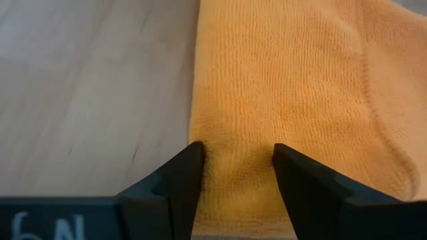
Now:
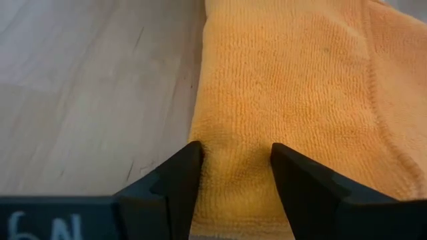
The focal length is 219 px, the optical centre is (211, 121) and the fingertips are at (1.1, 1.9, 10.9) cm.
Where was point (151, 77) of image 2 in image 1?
[158, 61]
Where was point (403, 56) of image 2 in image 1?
[394, 46]
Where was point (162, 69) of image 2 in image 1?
[168, 53]
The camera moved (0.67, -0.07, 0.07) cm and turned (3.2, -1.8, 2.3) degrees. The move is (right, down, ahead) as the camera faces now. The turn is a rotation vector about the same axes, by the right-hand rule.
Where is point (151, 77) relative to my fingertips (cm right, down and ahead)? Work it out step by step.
In image 1: (158, 61)
Lens distortion: small
Without the rotation = (158, 61) rotated by (-3.2, 1.8, -2.3) degrees = (164, 76)
Shift in x = 164 − 151 = 13 px
Pixels from centre = 164 − 211 = -47 px
Depth = (focal length × move right − pixels from centre × move ahead) ÷ shift = (219 × 0.67 − (-47) × 0.07) ÷ 13 = (146.73 − (-3.29)) ÷ 13 = 150.02 ÷ 13 = 11.5 cm
Right of the camera = (x − centre x) × depth ÷ focal length = (151 − 211) × 11.5 ÷ 219 = -3.2 cm
Down from the camera = (y − centre y) × depth ÷ focal length = (77 − 121) × 11.5 ÷ 219 = -2.3 cm
Offset = (right, down, depth) − fingertips = (-3.2, -2.3, 11.5) − (1.1, 1.9, 10.9) = (-4.3, -4.2, 0.6) cm
Would the fingertips close on that exact spot? no
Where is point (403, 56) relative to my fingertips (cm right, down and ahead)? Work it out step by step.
In image 1: (394, 46)
Lens distortion: small
Without the rotation = (394, 46) rotated by (-3.2, 1.8, -2.3) degrees = (399, 50)
Shift in y = 50 − 56 = -6 px, too small to triangulate
Depth by eye ≈ 16.6 cm
Right of the camera ≈ 14.8 cm
Down from the camera ≈ -5.0 cm
Offset = (right, down, depth) − fingertips = (14.8, -5.0, 16.6) − (1.1, 1.9, 10.9) = (13.7, -6.9, 5.7) cm
Would the fingertips close on that exact spot? no
